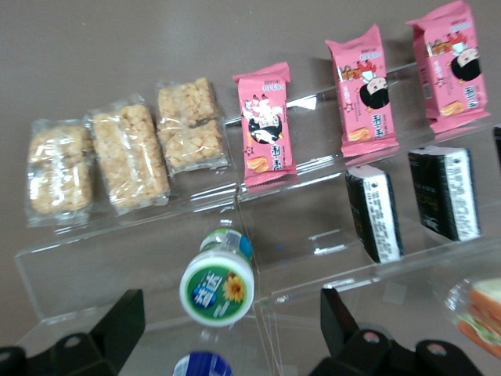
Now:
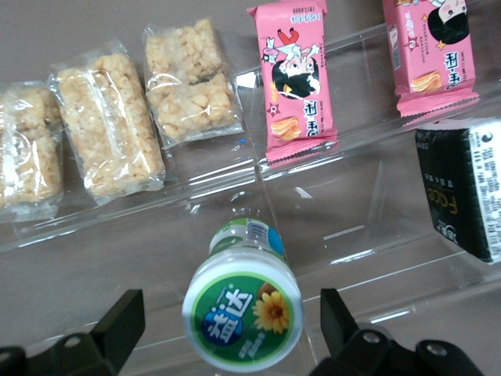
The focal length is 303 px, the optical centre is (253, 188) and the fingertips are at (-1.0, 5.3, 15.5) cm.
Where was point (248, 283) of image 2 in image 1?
[220, 271]
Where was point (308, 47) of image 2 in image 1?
[274, 108]
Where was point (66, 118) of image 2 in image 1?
[97, 149]
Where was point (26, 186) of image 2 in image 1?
[67, 199]
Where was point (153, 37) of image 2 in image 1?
[163, 90]
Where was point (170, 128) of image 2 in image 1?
[174, 161]
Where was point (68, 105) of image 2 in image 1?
[99, 140]
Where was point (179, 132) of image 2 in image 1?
[181, 163]
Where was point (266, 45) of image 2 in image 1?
[245, 105]
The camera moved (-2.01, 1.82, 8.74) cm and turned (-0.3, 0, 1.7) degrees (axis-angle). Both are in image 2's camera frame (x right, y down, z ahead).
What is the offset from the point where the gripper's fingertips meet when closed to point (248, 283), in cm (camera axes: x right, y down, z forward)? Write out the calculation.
Match in image 1: (220, 271)
Lens distortion: small
With the camera's turn undone = (220, 271) rotated by (0.3, 0, -1.7) degrees = (222, 270)
Parallax in x = 222 - 248 = -26 px
Pixels from centre = 222 - 253 = -31 px
Depth = (focal length * move right - pixels from centre * move ahead) / parallax = (303 * (-2.01) - (-31) * 8.74) / (-26) = (-609.03 - (-270.94)) / (-26) = -338.09 / (-26) = 13.0 cm
Right of the camera = (x - centre x) * depth / focal length = (248 - 253) * 13.0 / 303 = -0.2 cm
Down from the camera = (y - centre y) * depth / focal length = (283 - 188) * 13.0 / 303 = 4.1 cm
Offset = (right, down, depth) - fingertips = (-0.2, 4.1, 13.0) - (-1.0, 5.3, 15.5) = (0.8, -1.2, -2.5) cm
Is that point where the fingertips would close? maybe
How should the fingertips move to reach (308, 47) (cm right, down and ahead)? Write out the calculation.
Match in image 1: (274, 108)
Lens distortion: small
With the camera's turn undone = (274, 108) rotated by (0.3, 0, -1.7) degrees = (272, 106)
Parallax in y = 106 - 47 = 59 px
Pixels from centre = 106 - 188 = -82 px
Depth = (focal length * move down - pixels from centre * move ahead) / parallax = (303 * 1.82 - (-82) * 8.74) / 59 = (551.46 - (-716.68)) / 59 = 1268.14 / 59 = 21.5 cm
Right of the camera = (x - centre x) * depth / focal length = (308 - 253) * 21.5 / 303 = 3.9 cm
Down from the camera = (y - centre y) * depth / focal length = (47 - 188) * 21.5 / 303 = -10.0 cm
Offset = (right, down, depth) - fingertips = (3.9, -10.0, 21.5) - (-1.0, 5.3, 15.5) = (4.9, -15.3, 6.0) cm
Is that point where the fingertips would close? no
